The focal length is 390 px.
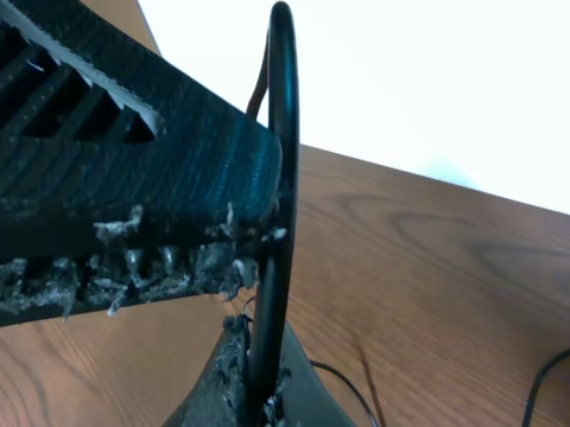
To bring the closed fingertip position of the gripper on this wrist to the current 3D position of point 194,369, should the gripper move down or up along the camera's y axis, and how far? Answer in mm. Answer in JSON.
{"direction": "down", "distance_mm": 161}

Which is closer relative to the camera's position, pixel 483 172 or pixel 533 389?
pixel 533 389

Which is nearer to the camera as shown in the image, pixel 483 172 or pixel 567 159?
pixel 567 159

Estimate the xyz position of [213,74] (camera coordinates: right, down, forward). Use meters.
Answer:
(-0.148, -0.287, 0.779)

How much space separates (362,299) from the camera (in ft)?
1.626

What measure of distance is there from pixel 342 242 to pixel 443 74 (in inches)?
10.02

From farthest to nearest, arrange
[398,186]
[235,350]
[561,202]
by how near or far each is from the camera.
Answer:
[398,186], [561,202], [235,350]

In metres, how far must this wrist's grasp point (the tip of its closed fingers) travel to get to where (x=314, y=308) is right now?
0.416

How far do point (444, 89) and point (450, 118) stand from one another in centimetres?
4.1

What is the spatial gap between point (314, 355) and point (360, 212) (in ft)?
0.766

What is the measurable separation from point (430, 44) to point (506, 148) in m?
0.165

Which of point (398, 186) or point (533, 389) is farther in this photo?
point (398, 186)

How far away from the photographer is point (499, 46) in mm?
440

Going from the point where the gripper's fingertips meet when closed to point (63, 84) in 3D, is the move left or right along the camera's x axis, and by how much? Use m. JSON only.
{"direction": "left", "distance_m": 0.017}

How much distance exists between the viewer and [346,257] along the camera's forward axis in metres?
0.547

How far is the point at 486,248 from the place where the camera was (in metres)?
0.512

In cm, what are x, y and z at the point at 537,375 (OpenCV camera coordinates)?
(24.6, 15.9, 39.9)

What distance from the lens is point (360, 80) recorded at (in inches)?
22.72

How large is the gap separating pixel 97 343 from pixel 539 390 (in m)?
0.527

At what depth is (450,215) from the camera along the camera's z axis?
1.846 feet

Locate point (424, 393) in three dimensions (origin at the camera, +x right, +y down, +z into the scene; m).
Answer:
(0.142, 0.184, 0.407)

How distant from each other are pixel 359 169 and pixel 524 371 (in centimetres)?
37.1

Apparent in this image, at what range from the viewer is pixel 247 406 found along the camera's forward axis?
6.1cm

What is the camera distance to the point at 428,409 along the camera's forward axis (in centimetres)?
39.6

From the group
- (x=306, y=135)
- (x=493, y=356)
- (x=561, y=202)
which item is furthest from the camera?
(x=306, y=135)

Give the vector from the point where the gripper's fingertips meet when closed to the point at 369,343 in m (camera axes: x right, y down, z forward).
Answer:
(0.106, 0.116, 0.360)

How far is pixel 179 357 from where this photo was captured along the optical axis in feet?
1.598
